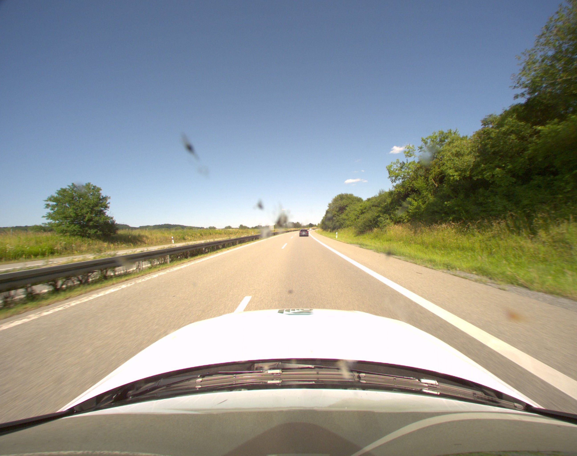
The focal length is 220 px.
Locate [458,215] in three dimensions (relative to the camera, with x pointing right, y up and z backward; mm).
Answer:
(10601, 697, -13778)

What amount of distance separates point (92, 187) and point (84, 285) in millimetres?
27675

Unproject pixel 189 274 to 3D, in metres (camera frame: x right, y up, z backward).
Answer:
(-3.44, -1.59, -7.23)

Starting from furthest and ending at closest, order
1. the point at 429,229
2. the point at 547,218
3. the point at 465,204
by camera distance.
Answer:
the point at 429,229, the point at 465,204, the point at 547,218

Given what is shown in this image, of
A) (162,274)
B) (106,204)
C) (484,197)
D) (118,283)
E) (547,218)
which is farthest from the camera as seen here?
(106,204)

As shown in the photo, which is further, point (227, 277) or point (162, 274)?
point (162, 274)

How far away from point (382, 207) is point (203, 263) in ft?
75.0

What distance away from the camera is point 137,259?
773cm

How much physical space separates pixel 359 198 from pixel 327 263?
49.5m

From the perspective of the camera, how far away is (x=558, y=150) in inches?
413

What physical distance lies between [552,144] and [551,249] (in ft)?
13.4

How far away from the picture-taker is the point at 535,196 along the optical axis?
992 centimetres

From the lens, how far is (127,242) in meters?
29.4

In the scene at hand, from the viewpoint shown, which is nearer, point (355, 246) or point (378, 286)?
point (378, 286)

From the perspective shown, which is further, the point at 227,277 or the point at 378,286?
the point at 227,277

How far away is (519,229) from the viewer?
31.3 feet

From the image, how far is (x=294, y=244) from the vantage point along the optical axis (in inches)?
832

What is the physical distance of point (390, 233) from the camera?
21.6m

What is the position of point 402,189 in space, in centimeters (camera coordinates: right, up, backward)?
(1167, 389, -2287)

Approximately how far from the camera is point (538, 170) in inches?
433

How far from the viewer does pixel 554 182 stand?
9.14 metres

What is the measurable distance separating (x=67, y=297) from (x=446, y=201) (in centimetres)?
1960

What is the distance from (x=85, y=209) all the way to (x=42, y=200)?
4.08 metres
